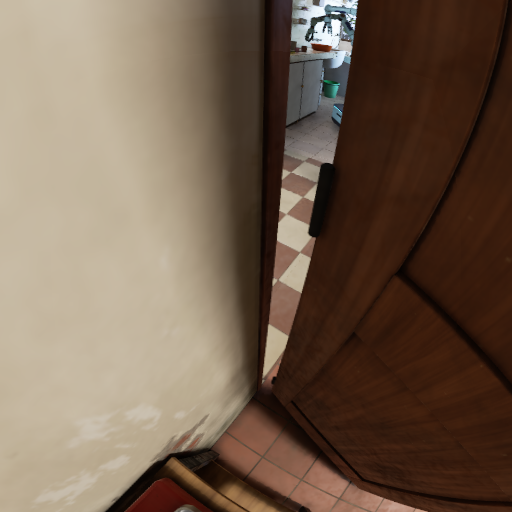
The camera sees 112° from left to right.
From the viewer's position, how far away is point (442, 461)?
0.25 meters

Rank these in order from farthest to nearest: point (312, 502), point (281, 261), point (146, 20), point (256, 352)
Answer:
point (281, 261) → point (312, 502) → point (256, 352) → point (146, 20)

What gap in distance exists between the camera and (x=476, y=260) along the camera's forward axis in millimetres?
147

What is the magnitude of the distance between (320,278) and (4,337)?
0.32 meters

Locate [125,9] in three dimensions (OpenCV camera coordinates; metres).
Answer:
(-0.055, -0.104, 0.065)

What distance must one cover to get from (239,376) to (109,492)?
15.70 inches

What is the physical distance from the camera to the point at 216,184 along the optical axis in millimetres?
185

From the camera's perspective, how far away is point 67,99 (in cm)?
7.2

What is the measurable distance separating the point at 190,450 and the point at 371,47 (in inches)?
34.50

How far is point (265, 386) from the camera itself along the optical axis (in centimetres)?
108.1

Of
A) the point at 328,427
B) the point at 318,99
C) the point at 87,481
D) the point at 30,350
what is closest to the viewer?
the point at 30,350

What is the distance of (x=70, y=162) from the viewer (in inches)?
3.46

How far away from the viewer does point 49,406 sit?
0.402 feet

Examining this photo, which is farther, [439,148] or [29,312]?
[439,148]

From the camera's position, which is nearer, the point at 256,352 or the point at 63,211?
the point at 63,211

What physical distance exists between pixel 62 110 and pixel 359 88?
0.615 ft

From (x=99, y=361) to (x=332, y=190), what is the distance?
248mm

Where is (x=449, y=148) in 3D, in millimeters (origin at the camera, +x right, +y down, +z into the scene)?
(123, -68, 124)

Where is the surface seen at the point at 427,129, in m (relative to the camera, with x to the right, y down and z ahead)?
(0.112, -0.083, 0.131)

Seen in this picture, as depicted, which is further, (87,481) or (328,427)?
(328,427)

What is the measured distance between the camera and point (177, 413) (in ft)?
1.14

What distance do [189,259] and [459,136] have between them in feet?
0.70

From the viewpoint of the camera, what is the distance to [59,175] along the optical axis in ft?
0.28
